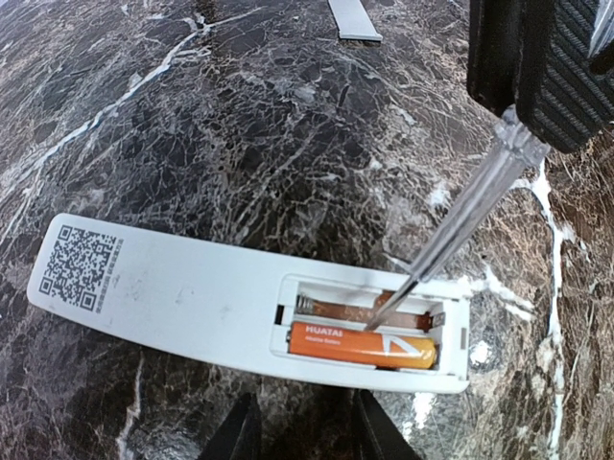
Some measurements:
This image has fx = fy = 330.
[INFO] camera-nearest of the surface at (x=366, y=359) and the surface at (x=104, y=74): The surface at (x=366, y=359)
[INFO] camera-nearest of the surface at (x=404, y=381) and the surface at (x=459, y=187): The surface at (x=404, y=381)
[INFO] camera-nearest of the surface at (x=472, y=278) and the surface at (x=360, y=58): The surface at (x=472, y=278)
[INFO] sensor-to-surface at (x=54, y=27) distance: 188 millimetres
